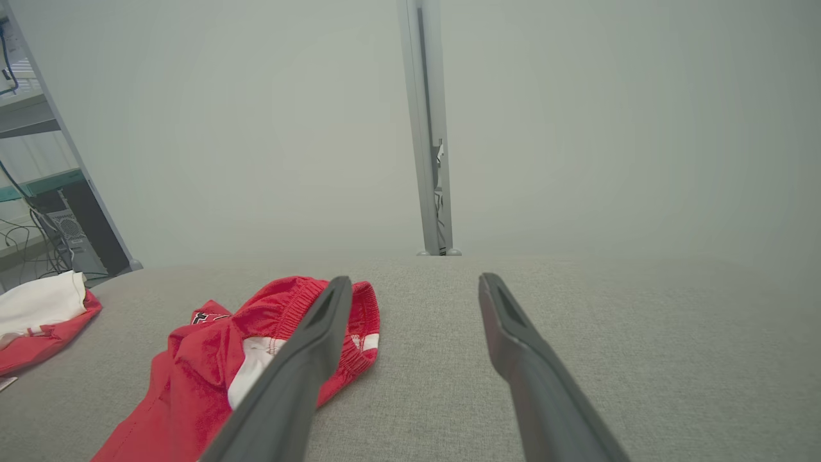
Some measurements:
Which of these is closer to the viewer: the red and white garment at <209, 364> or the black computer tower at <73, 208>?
The red and white garment is closest.
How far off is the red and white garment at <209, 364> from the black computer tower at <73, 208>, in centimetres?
Around 184.3 centimetres.
